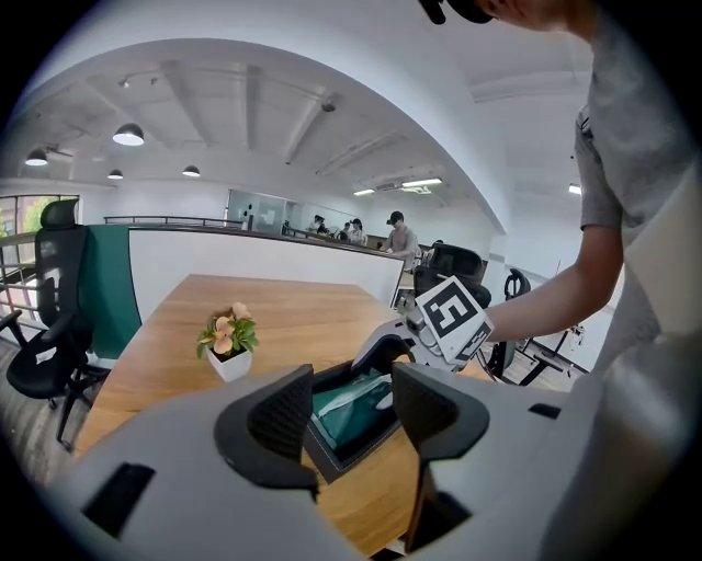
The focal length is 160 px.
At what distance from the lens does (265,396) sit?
2.52 inches

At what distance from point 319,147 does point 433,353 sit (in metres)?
5.324

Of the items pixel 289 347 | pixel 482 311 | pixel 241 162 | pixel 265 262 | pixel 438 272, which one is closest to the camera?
pixel 482 311

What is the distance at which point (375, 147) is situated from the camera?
3209 mm

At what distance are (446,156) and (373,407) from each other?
6.803 feet

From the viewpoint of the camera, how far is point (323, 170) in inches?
188.62

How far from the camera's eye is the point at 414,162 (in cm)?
335.7

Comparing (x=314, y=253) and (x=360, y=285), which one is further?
(x=360, y=285)

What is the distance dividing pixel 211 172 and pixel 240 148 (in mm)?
1172

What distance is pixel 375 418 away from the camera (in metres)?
0.192

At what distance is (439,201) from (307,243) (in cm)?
456.1

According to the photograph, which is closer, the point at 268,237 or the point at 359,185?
the point at 268,237

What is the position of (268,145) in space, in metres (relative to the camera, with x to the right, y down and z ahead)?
(-2.409, -4.014, 3.775)

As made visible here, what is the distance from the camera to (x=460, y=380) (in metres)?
0.059

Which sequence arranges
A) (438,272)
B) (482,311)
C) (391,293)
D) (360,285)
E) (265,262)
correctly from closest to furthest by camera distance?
(482,311) → (265,262) → (438,272) → (360,285) → (391,293)

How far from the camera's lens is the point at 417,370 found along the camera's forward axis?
3.23 inches

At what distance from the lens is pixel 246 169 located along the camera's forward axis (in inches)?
158.97

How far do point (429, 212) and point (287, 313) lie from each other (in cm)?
501.4

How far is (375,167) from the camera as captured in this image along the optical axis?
162.70 inches

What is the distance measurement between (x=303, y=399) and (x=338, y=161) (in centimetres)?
534.8

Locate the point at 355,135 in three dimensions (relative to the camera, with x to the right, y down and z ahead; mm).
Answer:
(136, -3320, 3049)

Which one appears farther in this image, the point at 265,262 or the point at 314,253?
the point at 314,253

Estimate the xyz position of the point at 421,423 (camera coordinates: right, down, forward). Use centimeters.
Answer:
(3.5, 7.0, 6.2)
